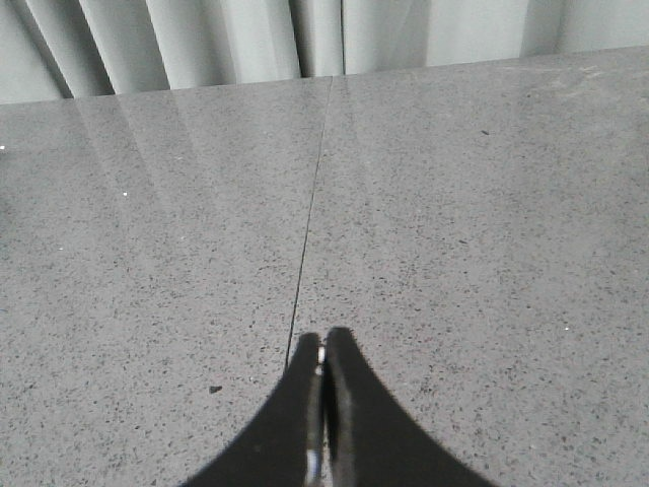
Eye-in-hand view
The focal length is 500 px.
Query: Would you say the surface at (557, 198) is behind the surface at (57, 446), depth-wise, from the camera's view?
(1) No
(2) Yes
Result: (2) Yes
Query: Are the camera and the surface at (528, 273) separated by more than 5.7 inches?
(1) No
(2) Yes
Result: (2) Yes
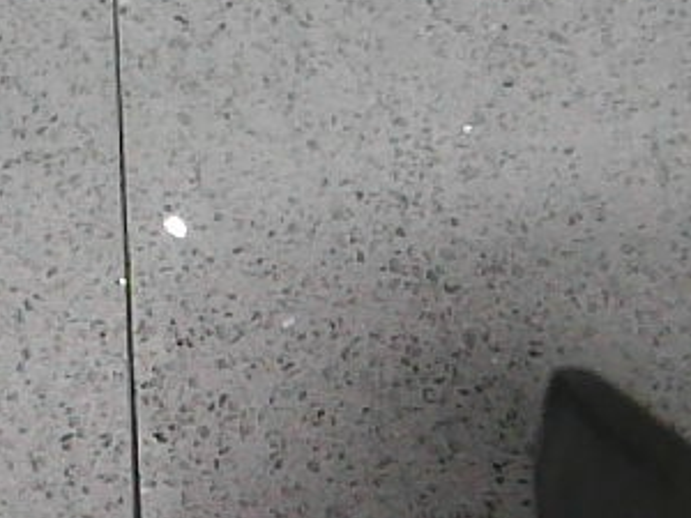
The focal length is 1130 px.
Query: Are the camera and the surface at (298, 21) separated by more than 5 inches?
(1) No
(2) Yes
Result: (2) Yes
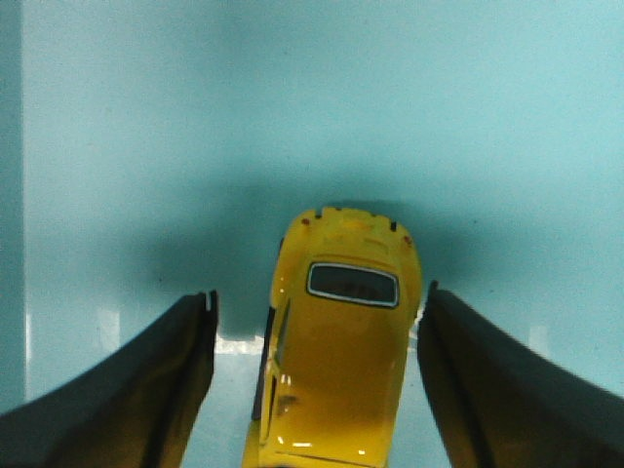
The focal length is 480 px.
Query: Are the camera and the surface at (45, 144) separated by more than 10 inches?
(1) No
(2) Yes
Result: (1) No
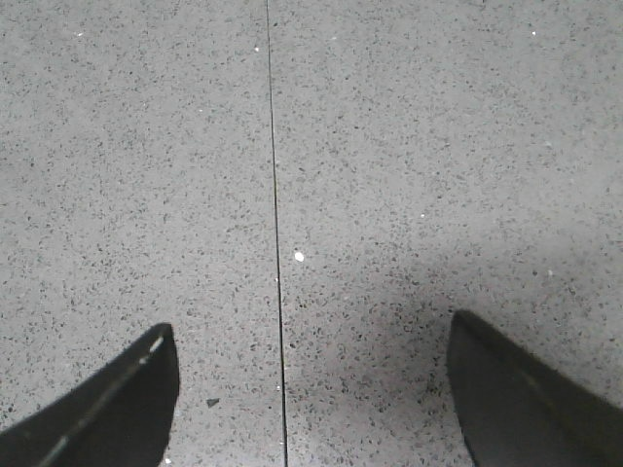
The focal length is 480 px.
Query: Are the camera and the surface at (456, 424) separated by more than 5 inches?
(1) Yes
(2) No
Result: (1) Yes
